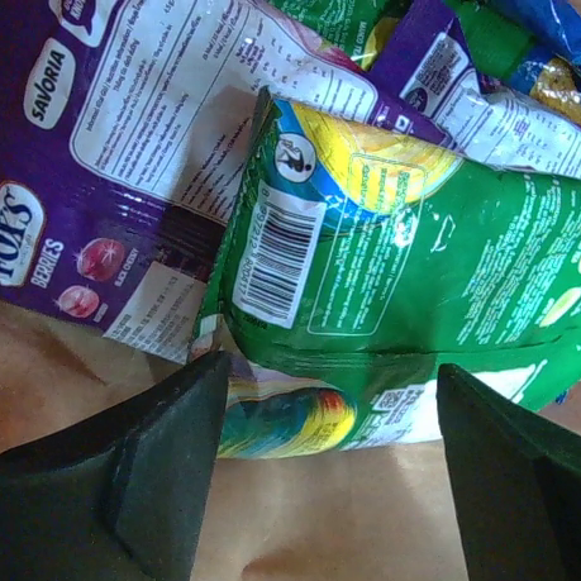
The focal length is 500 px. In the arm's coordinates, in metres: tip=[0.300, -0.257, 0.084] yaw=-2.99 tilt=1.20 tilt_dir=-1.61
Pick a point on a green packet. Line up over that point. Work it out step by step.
Green packet: at (381, 258)
Spot straight below the gripper: (329, 369)
Gap right in the picture ≈ -0.003 m
Gap up in the picture ≈ 0.023 m
Picture right, in the arm's axes = (cos(yaw), sin(yaw)) = (cos(-2.99), sin(-2.99)) = (-0.989, -0.151)
Picture up, in the arm's axes = (-sin(yaw), cos(yaw)) = (0.151, -0.989)
Move = gap right × picture right + gap up × picture up = -0.003 × (-0.989, -0.151) + 0.023 × (0.151, -0.989) = (0.006, -0.022) m
Target = tip + move = (0.300, -0.257) + (0.006, -0.022) = (0.306, -0.279) m
Length of the move = √(0.006² + (-0.022)²) = 0.023 m
Lined up already (within 0.02 m)? 0.023 ≥ 0.02, so no
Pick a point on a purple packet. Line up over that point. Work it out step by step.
Purple packet: at (128, 199)
Spot straight below the gripper: (329, 369)
Gap right in the picture ≈ -0.062 m
Gap up in the picture ≈ 0.038 m
Picture right, in the arm's axes = (cos(yaw), sin(yaw)) = (cos(-2.99), sin(-2.99)) = (-0.989, -0.151)
Picture up, in the arm's axes = (-sin(yaw), cos(yaw)) = (0.151, -0.989)
Move = gap right × picture right + gap up × picture up = -0.062 × (-0.989, -0.151) + 0.038 × (0.151, -0.989) = (0.067, -0.028) m
Target = tip + move = (0.300, -0.257) + (0.067, -0.028) = (0.367, -0.285) m
Length of the move = √(0.067² + (-0.028)²) = 0.073 m
Lined up already (within 0.02 m)? 0.073 ≥ 0.02, so no
